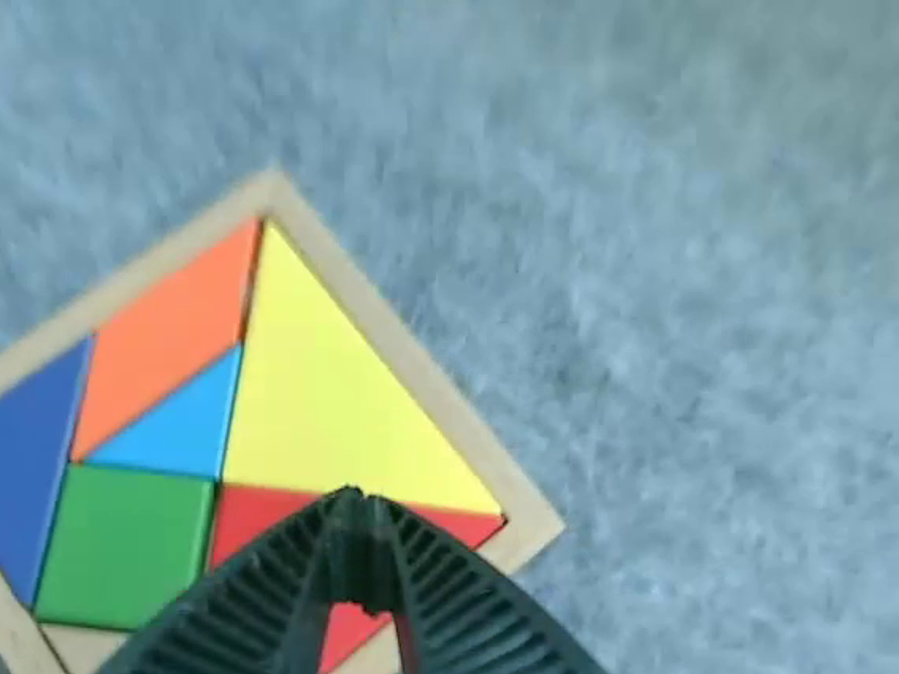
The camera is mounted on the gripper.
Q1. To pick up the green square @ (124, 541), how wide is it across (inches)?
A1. 1.4 in

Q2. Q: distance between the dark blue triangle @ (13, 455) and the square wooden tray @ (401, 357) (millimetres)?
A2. 96 mm

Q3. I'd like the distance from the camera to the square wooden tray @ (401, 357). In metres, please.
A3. 0.179 m

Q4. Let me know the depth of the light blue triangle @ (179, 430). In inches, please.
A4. 6.8 in

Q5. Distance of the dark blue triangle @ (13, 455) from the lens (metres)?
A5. 0.171 m

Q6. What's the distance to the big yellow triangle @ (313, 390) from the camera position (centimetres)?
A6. 17.6 cm

